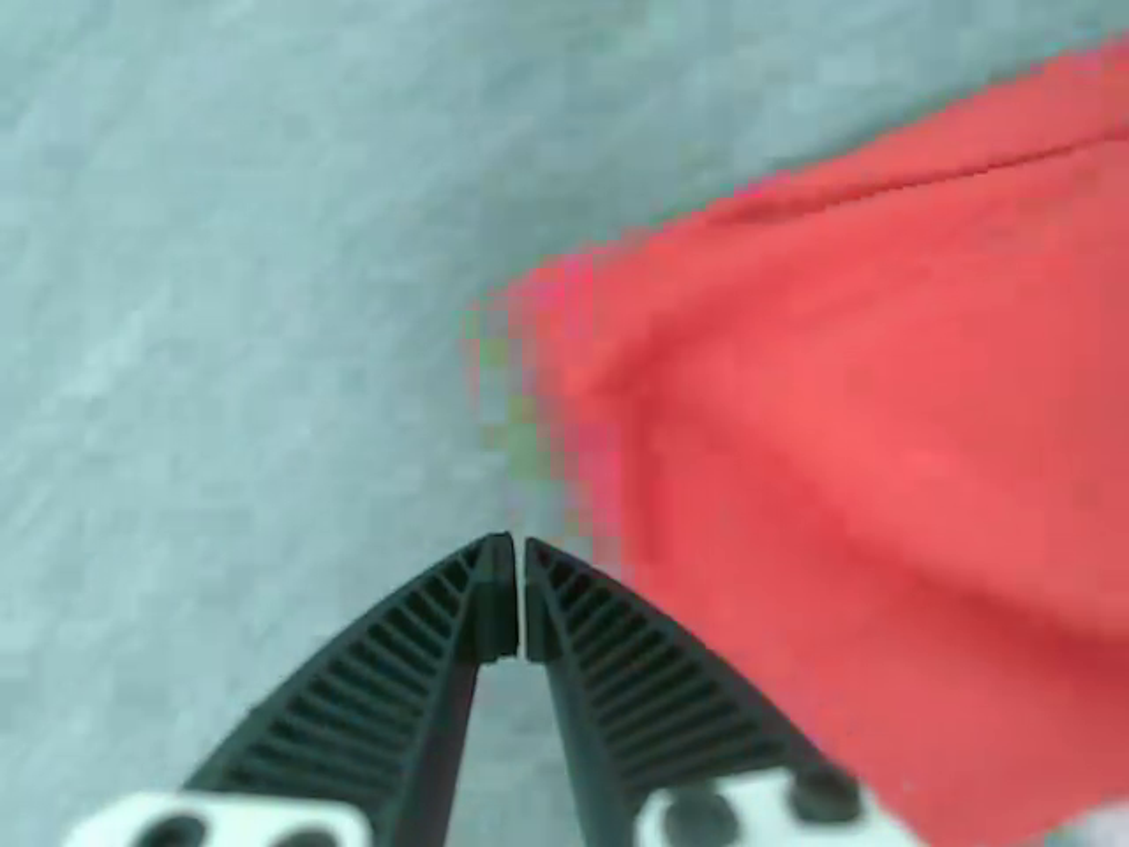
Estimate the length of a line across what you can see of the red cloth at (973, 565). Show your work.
True size ≈ 15.9 cm
Endpoints: (812, 168), (1074, 812)
Apparent size = √((1074 - 812)² + (812 - 168)²) = 695 px
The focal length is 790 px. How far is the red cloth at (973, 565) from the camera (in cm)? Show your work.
Distance = focal length × true size / apparent size = 790 × 15.9 / 695 = 18.1 cm
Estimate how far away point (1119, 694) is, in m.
0.178
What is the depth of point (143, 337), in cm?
19.3
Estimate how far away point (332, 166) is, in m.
0.194
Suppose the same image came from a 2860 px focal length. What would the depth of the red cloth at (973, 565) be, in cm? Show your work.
Distance = focal length × true size / apparent size = 2860 × 15.9 / 695 = 65.4 cm
